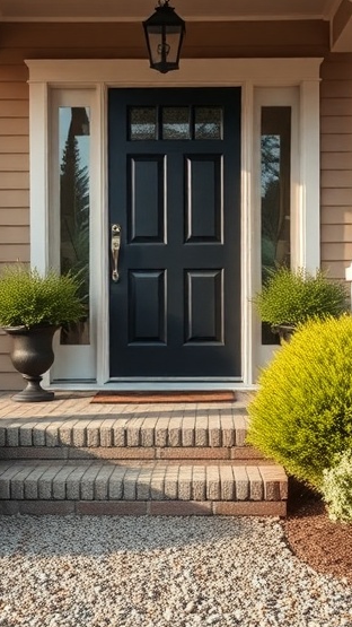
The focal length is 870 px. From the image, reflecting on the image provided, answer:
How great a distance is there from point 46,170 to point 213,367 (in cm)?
182

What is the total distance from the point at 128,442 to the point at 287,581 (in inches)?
59.2

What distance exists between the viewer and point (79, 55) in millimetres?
6239

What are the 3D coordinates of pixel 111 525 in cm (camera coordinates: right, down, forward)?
(-31, 100, 405)

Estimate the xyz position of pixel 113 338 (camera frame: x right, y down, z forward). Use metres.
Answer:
(-0.45, 0.18, 6.20)

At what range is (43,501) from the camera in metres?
4.25

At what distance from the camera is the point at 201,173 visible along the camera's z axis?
6220 mm

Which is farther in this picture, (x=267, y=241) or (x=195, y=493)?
(x=267, y=241)

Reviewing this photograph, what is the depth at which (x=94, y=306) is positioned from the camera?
20.4 ft

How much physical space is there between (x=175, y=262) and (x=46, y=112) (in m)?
1.38

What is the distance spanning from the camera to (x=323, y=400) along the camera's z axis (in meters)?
3.86

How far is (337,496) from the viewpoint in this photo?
11.2 ft

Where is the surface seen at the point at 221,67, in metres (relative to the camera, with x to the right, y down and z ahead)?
(0.32, -1.69, 6.19)

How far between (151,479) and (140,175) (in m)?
2.68

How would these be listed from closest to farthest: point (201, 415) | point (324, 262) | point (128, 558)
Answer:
point (128, 558) → point (201, 415) → point (324, 262)

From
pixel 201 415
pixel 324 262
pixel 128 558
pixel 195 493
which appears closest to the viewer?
pixel 128 558

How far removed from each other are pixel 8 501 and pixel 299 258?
288 cm

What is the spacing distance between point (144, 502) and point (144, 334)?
84.0 inches

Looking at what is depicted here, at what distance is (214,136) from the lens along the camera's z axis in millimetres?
6270

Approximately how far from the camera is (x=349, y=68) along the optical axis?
20.5ft

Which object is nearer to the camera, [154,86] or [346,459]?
[346,459]

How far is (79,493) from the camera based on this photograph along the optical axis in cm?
422

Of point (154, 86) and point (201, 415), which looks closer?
point (201, 415)
